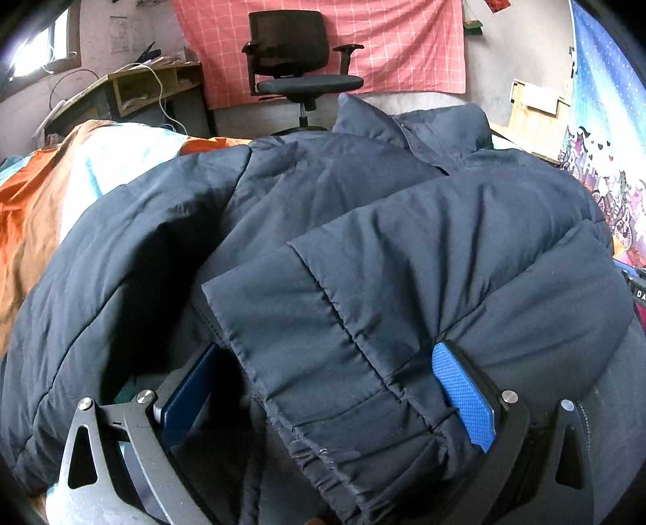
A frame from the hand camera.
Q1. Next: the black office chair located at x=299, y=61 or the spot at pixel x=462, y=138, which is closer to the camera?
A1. The spot at pixel x=462, y=138

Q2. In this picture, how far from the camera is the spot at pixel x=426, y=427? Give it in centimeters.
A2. 7.7 centimetres

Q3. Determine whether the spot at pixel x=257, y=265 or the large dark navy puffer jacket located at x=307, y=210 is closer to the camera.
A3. The spot at pixel x=257, y=265

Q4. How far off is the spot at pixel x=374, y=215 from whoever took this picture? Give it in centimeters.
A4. 12.7 centimetres

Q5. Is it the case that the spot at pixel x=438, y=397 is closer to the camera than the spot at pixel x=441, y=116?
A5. Yes

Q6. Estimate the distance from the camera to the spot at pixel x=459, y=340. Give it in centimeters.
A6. 10.2 centimetres

